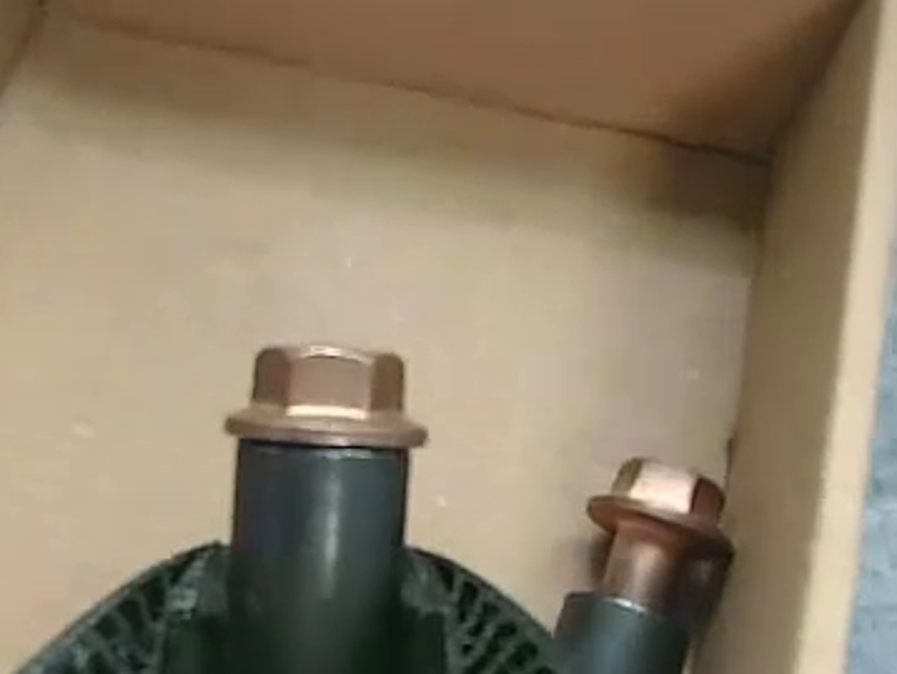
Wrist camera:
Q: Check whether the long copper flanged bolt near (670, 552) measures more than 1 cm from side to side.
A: yes
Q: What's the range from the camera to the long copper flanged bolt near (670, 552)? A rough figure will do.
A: 16 cm
